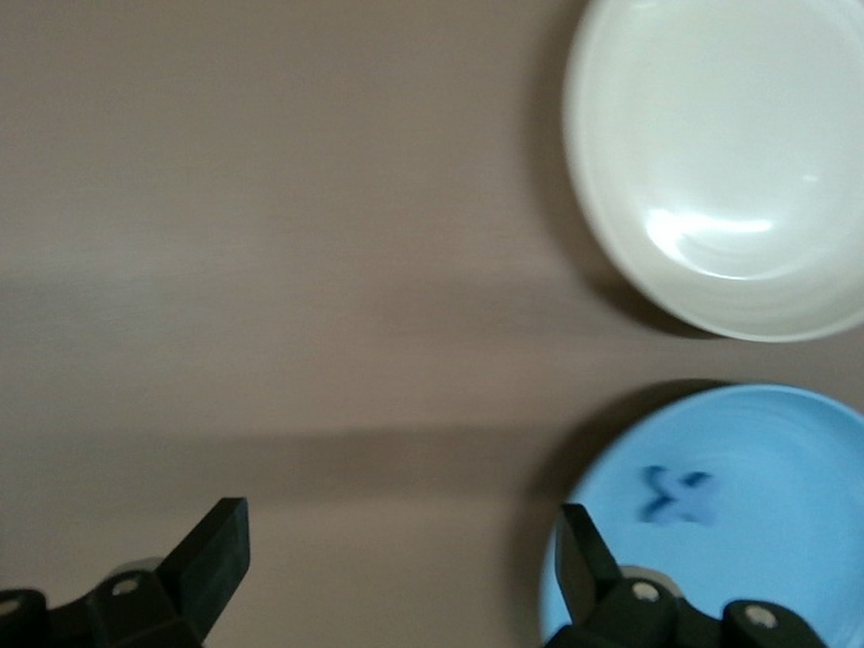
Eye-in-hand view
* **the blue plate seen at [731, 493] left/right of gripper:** right
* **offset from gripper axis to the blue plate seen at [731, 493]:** 161 mm right; 30 mm down
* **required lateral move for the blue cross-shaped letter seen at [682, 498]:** right
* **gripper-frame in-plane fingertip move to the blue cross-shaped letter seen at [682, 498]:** 133 mm right; 30 mm down
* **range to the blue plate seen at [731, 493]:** 265 mm
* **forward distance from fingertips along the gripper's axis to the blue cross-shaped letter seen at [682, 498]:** 92 mm
